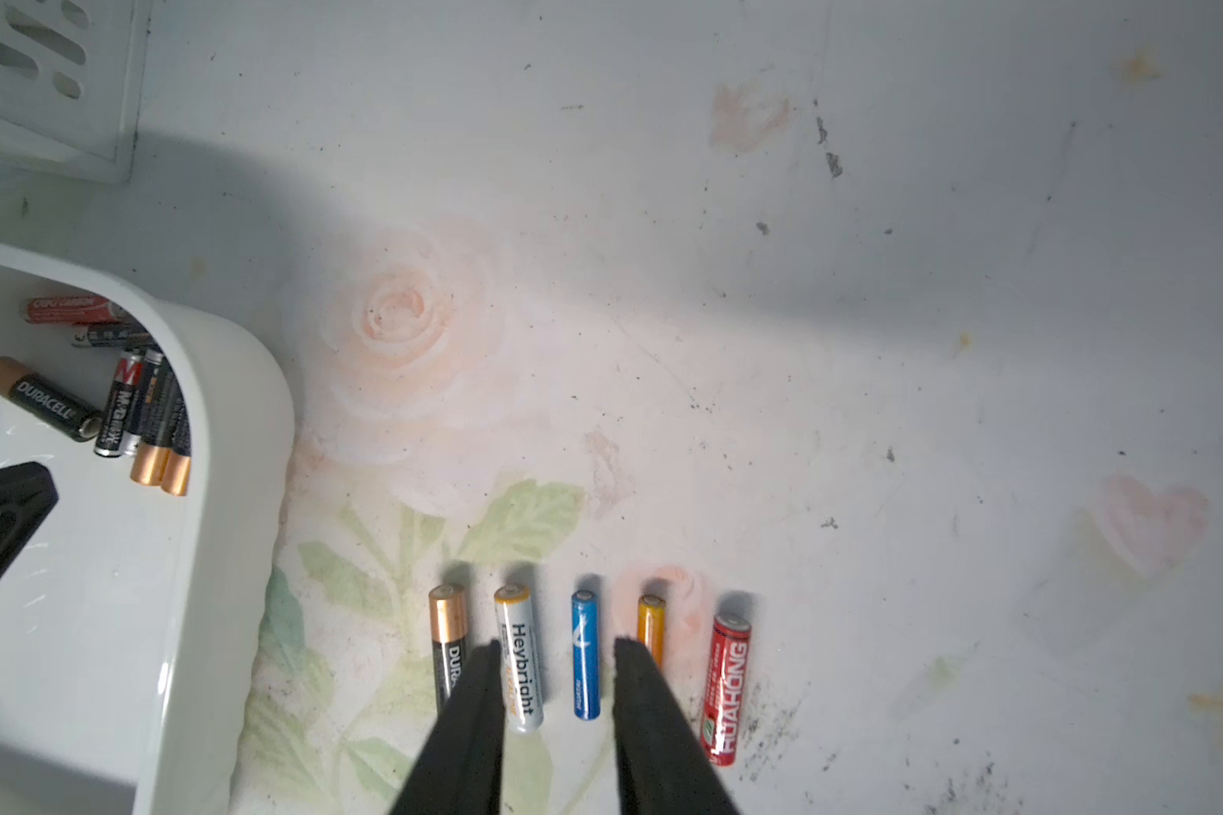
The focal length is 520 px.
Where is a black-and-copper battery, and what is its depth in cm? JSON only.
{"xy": [130, 360], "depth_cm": 21.2}
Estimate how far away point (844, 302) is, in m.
0.20
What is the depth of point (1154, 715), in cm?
18.6
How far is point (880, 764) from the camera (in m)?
0.20
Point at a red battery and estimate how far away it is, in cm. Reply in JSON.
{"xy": [732, 628], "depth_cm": 19.0}
